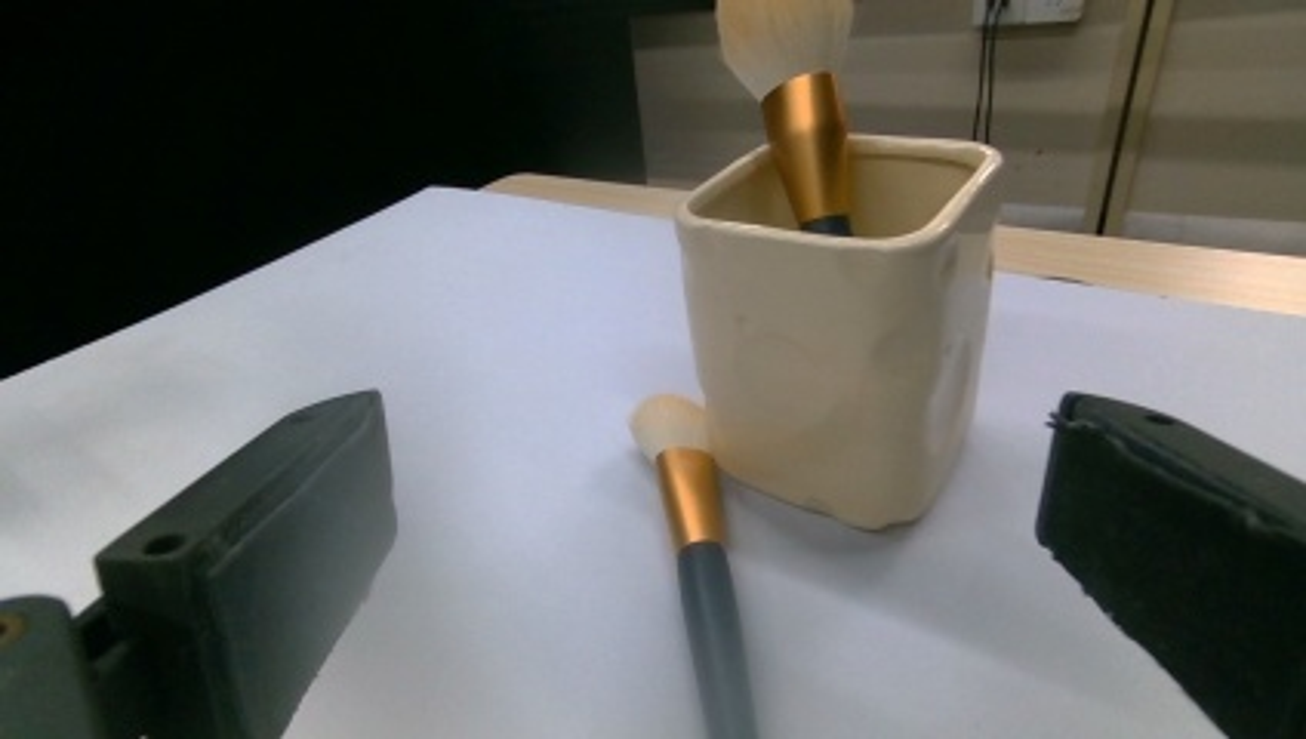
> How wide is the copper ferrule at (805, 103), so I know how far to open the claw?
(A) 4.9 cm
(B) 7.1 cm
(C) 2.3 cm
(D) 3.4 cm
C
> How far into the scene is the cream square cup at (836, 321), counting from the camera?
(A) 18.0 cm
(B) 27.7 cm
A
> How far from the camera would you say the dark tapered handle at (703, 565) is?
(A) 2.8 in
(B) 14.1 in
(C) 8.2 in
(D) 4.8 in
C
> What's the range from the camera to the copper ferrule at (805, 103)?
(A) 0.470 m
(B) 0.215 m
B
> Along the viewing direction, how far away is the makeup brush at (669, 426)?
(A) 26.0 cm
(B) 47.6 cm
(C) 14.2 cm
A
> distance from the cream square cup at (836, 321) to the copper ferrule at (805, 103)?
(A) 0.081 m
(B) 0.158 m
A
